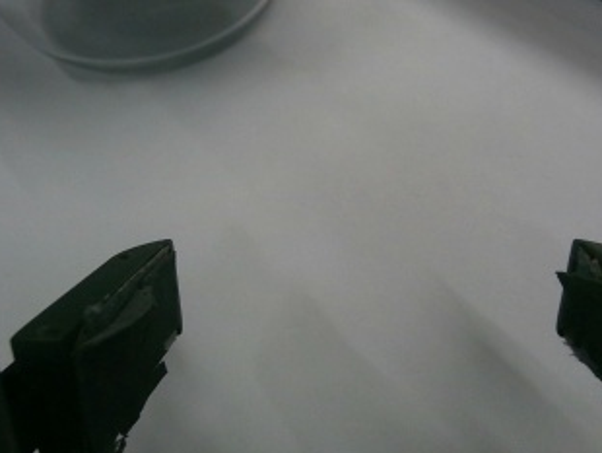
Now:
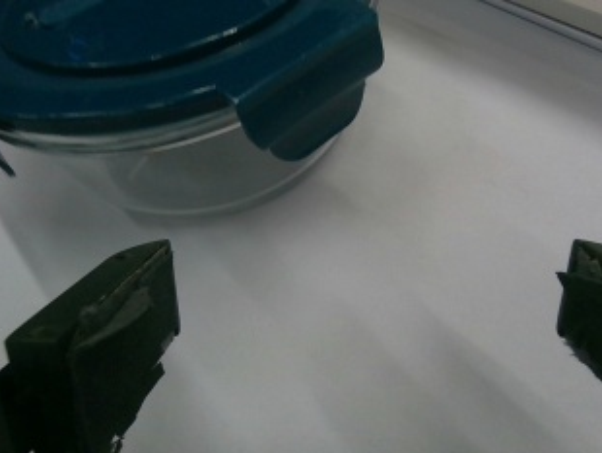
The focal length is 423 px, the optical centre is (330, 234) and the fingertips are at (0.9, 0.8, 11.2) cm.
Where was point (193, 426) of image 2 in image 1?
[194, 411]
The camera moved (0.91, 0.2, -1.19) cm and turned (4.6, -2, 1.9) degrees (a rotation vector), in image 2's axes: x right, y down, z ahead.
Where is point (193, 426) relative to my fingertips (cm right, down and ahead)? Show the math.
In image 1: (194, 411)
Lens distortion: small
Without the rotation = (194, 411) rotated by (-4.6, 2, -1.9) degrees = (212, 455)
Shift in y = 455 - 426 = 29 px
Pixels from centre = 455 - 234 = 221 px
Depth = (focal length · move down - pixels from centre · move ahead) / shift = (423 · 0.2 - 221 · (-1.19)) / 29 = (84.6 - (-262.99)) / 29 = 347.59 / 29 = 12.0 cm
Right of the camera = (x - centre x) · depth / focal length = (193 - 330) · 12.0 / 423 = -3.9 cm
Down from the camera = (y - centre y) · depth / focal length = (426 - 234) · 12.0 / 423 = 5.4 cm
From the fingertips = (right, down, depth) - fingertips = (-3.9, 5.4, 12.0) - (0.9, 0.8, 11.2) = (-4.8, 4.6, 0.8) cm
Between the fingers? no
